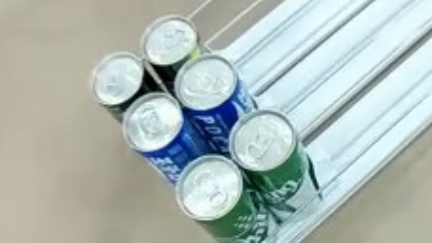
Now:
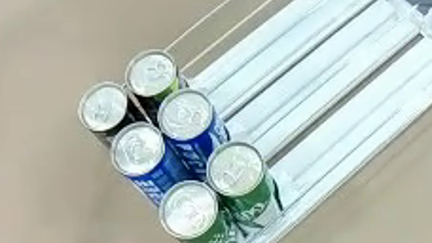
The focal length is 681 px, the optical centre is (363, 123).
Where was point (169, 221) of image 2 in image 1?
[187, 201]
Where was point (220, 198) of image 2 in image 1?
[245, 174]
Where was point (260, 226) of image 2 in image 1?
[293, 209]
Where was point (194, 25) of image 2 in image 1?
out of view
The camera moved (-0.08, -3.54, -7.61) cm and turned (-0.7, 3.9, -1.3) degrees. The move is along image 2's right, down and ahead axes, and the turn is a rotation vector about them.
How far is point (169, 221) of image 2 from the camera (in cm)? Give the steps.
In image 1: (187, 201)
Lens distortion: too large to triangulate
Depth by eye ≈ 56.8 cm
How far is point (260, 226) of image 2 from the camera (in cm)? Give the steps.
In image 1: (293, 209)
Lens distortion: small
Corrected for the turn = (293, 209) rotated by (0.7, -3.9, 1.3) degrees = (244, 199)
Disparity in y = 199 − 226 = -27 px
Pixels from centre = 199 − 123 = 76 px
Depth = (focal length × move down − pixels from centre × move ahead) ÷ disparity = (681 × (-3.54) − 76 × (-7.61)) ÷ (-27) = (-2410.74 − (-578.36)) ÷ (-27) = -1832.38 ÷ (-27) = 67.9 cm
